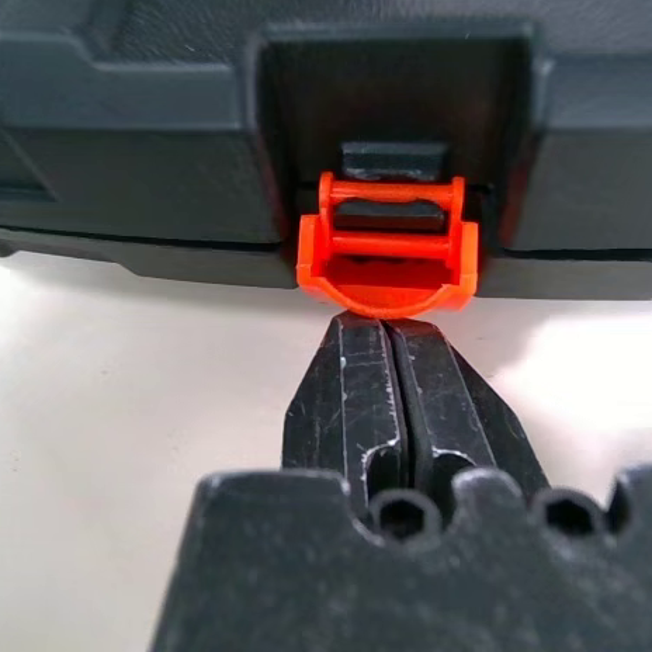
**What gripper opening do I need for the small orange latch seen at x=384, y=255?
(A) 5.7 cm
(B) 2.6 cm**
B

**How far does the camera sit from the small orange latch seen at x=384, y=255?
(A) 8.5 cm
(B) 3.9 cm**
A

